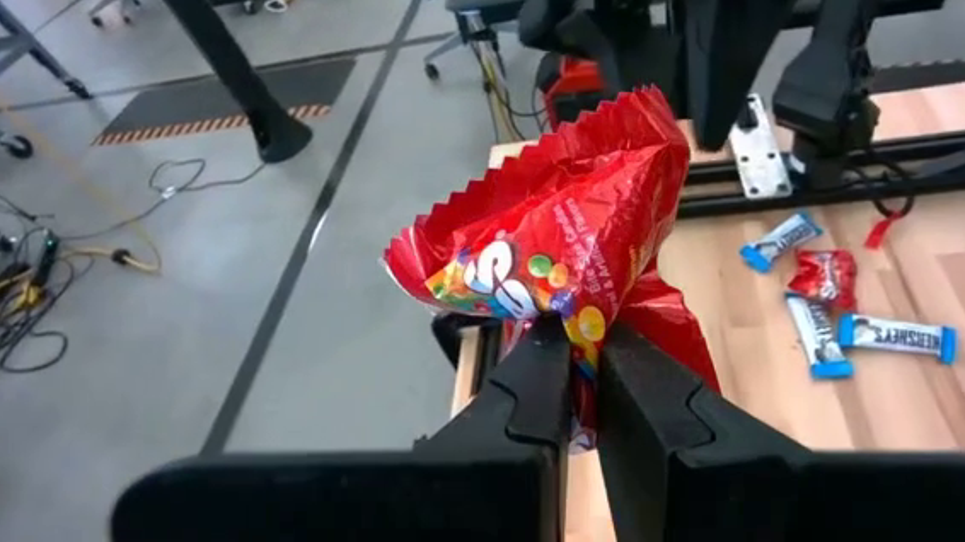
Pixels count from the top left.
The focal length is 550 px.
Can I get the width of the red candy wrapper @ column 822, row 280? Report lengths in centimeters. roughly 6.0 centimeters
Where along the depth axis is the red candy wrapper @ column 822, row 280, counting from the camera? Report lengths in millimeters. roughly 539 millimeters
